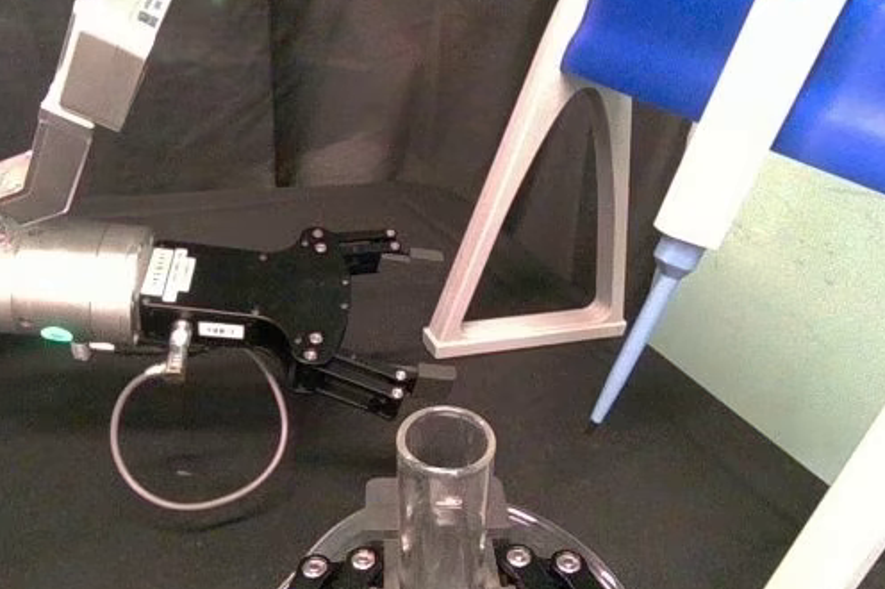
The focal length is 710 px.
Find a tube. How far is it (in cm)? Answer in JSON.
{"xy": [446, 443], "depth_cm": 14.0}
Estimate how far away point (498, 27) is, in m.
0.772
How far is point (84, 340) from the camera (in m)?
0.324
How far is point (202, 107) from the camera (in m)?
0.708
